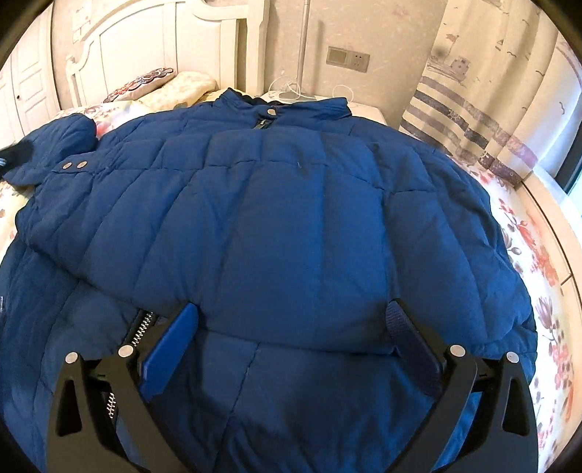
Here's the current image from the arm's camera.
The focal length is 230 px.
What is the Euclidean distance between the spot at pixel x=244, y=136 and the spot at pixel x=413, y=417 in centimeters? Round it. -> 23cm
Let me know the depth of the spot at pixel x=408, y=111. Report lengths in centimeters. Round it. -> 61cm
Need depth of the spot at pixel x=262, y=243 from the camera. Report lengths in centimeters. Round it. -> 12cm
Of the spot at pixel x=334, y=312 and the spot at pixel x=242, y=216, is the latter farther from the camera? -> yep
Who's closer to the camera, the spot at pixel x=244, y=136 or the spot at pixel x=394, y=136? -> the spot at pixel x=244, y=136
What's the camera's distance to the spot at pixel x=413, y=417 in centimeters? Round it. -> 7cm
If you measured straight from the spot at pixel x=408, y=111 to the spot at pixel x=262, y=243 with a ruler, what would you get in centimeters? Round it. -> 77cm
